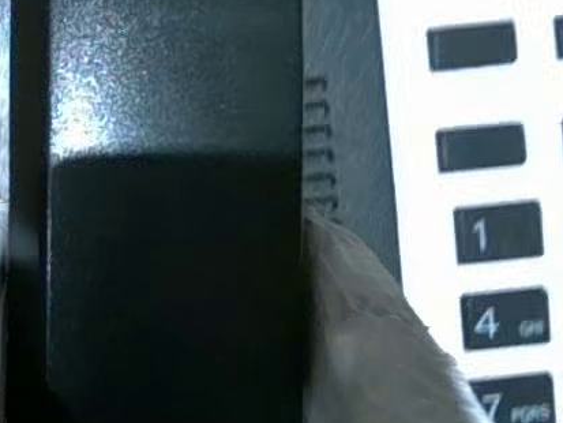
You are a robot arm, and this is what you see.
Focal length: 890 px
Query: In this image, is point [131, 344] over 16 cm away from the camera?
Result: No
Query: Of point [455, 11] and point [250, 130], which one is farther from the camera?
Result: point [455, 11]
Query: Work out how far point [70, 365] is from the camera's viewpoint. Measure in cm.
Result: 10.6
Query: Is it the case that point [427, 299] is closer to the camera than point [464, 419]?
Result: No
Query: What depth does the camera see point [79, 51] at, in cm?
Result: 10.9
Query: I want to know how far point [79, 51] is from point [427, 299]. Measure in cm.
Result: 7.9
